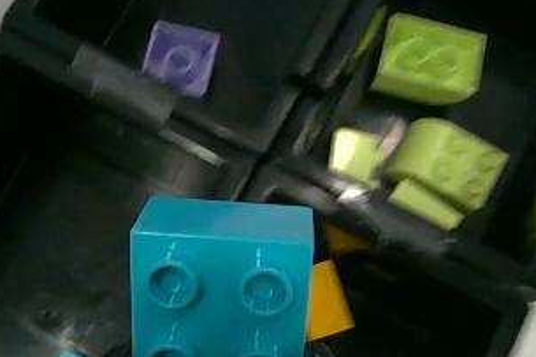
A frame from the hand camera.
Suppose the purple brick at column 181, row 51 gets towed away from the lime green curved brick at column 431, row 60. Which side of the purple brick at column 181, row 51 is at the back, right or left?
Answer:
right
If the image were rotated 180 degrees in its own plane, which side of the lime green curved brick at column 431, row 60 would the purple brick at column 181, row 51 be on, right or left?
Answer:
right
